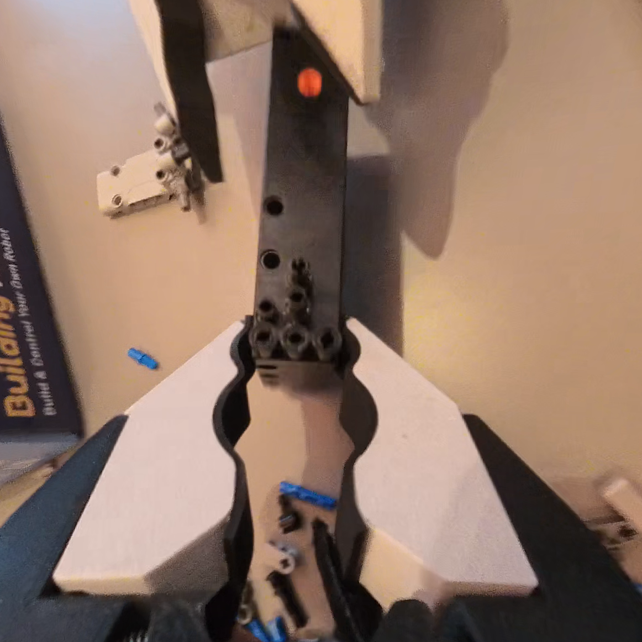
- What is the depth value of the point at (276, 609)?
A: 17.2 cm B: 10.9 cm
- A: 17.2 cm
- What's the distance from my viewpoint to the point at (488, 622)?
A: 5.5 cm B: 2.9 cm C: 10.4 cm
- A: 5.5 cm
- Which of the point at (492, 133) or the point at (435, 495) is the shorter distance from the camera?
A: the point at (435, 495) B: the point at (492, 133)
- A: the point at (435, 495)
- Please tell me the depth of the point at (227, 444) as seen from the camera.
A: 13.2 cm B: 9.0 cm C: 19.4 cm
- B: 9.0 cm
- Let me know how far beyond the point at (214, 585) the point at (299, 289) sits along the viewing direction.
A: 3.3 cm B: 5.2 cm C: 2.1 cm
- B: 5.2 cm
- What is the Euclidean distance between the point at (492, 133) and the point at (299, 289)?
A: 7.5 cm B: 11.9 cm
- B: 11.9 cm
